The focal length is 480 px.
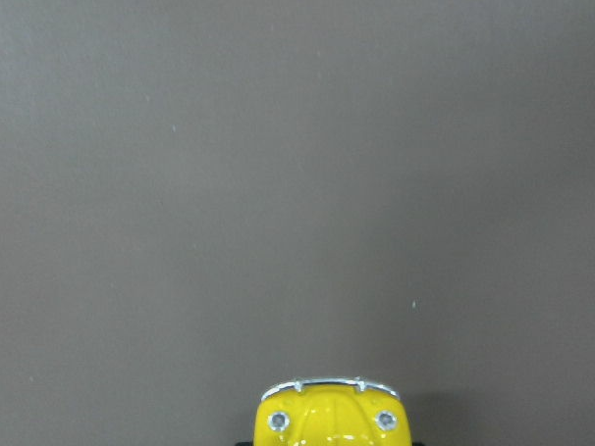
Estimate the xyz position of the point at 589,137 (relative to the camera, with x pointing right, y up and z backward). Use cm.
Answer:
(12.8, 3.8, -20.0)

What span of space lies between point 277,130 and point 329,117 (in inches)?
0.97

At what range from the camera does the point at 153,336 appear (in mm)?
236

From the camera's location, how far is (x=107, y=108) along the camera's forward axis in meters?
0.24

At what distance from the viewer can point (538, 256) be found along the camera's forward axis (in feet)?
0.67

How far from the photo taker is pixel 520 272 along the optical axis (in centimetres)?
20.5

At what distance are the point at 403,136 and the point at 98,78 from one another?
146mm

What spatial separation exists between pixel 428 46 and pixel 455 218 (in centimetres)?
7.8

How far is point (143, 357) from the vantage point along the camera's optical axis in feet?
0.78

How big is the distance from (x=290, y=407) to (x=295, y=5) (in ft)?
0.56

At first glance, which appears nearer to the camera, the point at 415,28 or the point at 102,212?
the point at 415,28

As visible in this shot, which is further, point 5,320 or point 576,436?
point 5,320

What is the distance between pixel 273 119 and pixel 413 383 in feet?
0.45

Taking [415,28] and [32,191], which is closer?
[415,28]

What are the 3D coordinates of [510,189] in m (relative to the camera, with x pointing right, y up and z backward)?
(0.094, 0.015, -0.204)

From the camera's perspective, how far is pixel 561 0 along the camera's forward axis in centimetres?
20.2

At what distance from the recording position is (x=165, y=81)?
0.756 ft

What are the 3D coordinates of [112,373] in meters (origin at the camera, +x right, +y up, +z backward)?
(-0.089, -0.073, -0.241)

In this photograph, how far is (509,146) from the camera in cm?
20.4

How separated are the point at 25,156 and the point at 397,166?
0.587 ft

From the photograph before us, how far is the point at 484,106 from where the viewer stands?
8.07 inches
